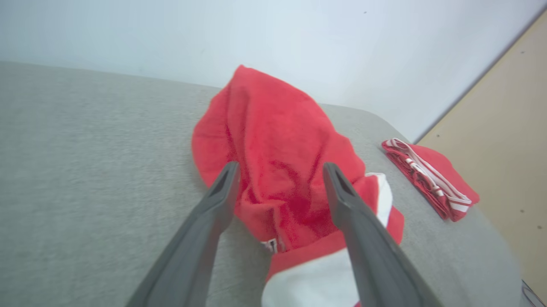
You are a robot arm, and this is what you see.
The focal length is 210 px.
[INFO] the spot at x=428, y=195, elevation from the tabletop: 0.6 inches
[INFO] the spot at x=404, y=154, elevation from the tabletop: 1.2 inches
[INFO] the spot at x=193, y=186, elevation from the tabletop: 0.0 inches
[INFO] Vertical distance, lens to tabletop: 6.3 inches
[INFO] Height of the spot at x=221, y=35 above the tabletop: 0.6 inches
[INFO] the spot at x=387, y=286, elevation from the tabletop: 4.5 inches
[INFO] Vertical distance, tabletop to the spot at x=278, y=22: 3.2 inches
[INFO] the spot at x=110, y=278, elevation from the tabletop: 0.0 inches
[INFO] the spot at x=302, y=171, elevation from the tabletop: 2.9 inches
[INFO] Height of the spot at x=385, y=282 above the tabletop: 4.5 inches
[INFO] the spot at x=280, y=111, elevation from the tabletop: 3.5 inches
